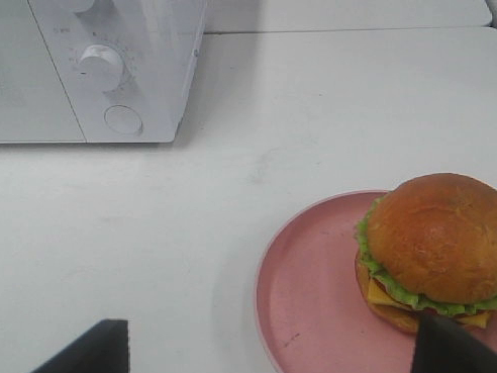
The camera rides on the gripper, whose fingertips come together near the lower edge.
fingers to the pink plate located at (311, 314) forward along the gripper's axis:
0.241m.
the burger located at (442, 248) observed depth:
0.323m.
